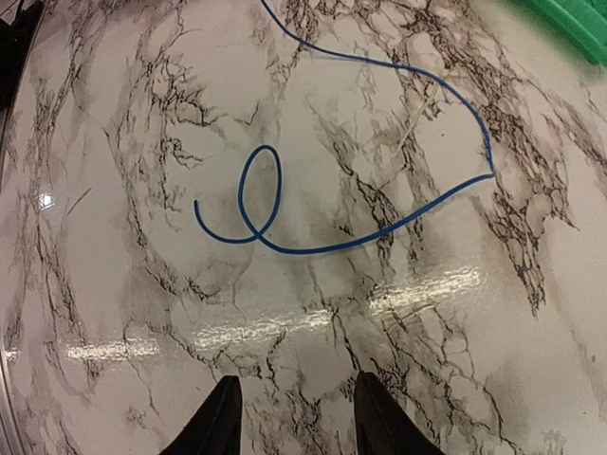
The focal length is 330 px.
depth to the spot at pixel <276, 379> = 0.15 m
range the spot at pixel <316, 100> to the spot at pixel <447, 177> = 0.09 m
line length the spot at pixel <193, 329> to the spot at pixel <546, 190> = 0.21 m
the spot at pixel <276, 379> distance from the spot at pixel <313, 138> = 0.13 m
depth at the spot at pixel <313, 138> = 0.18 m
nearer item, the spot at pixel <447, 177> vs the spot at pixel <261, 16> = The spot at pixel <447, 177>
